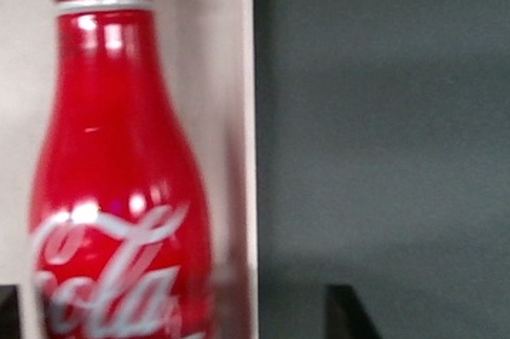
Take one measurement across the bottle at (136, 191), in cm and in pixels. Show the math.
True size ≈ 4.6 cm
Endpoints: (31, 198), (202, 188)
Size in pixels = √((202 − 31)² + (198 − 188)²) = 171 px
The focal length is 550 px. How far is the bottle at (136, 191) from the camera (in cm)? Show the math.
Depth = focal length × true size / size in pixels = 550 × 4.6 / 171 = 14.8 cm
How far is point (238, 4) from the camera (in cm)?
18.0
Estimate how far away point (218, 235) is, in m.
0.189
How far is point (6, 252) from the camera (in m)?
0.192
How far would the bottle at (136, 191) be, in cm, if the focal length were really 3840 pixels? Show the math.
Depth = focal length × true size / size in pixels = 3840 × 4.6 / 171 = 103.3 cm
